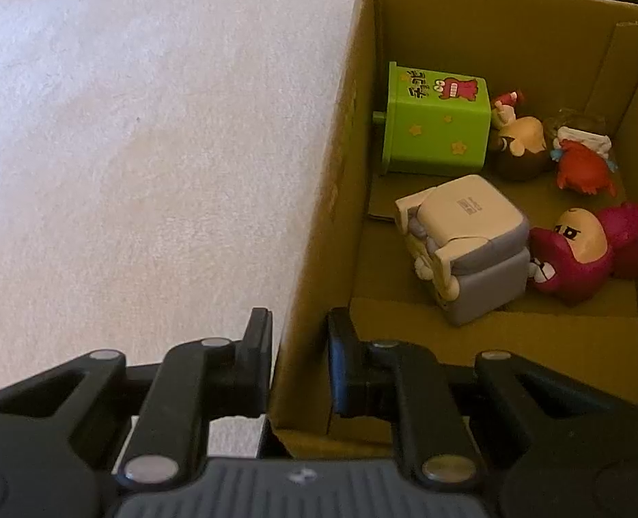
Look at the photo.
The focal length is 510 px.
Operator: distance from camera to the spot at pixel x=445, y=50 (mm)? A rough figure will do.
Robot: 223 mm.
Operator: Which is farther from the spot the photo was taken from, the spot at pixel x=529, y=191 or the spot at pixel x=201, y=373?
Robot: The spot at pixel x=529, y=191.
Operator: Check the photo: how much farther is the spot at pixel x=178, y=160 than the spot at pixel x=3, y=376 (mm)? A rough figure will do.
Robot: 52 mm.
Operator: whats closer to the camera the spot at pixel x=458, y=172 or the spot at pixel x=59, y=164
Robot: The spot at pixel x=458, y=172.
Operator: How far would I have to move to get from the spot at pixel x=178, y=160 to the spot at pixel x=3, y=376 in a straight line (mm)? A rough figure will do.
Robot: 165 mm.
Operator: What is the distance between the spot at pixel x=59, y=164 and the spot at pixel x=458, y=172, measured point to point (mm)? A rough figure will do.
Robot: 251 mm.
